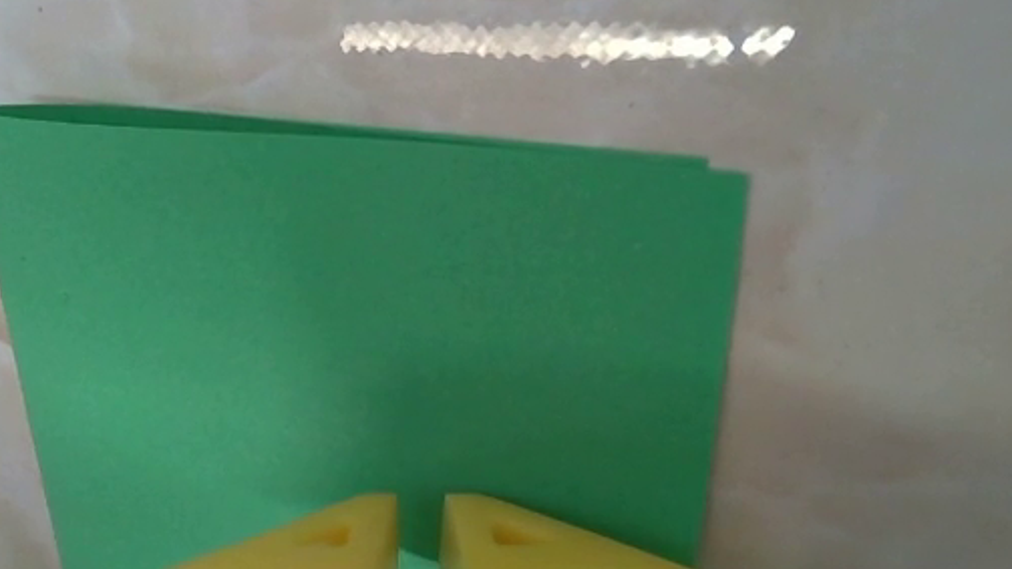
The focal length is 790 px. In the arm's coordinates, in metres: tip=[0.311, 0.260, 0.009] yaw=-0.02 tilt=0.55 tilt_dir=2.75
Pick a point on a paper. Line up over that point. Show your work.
Paper: pixel (363, 306)
Where the gripper would land: (426, 530)
Offset right in the image ≈ -0.007 m
Offset up in the image ≈ 0.028 m
Image right, in the arm's axes = (cos(yaw), sin(yaw)) = (cos(-0.02), sin(-0.02)) = (1.000, -0.020)
Image up, in the arm's axes = (-sin(yaw), cos(yaw)) = (0.020, 1.000)
Move = offset right × image right + offset up × image up = -0.007 × (1.000, -0.020) + 0.028 × (0.020, 1.000) = (-0.006, 0.028) m
Target = tip + move = (0.311, 0.260) + (-0.006, 0.028) = (0.305, 0.288) m
Distance to move = √((-0.006)² + 0.028²) = 0.029 m
Already lined up (within 0.02 m)? 0.029 ≥ 0.02, so no
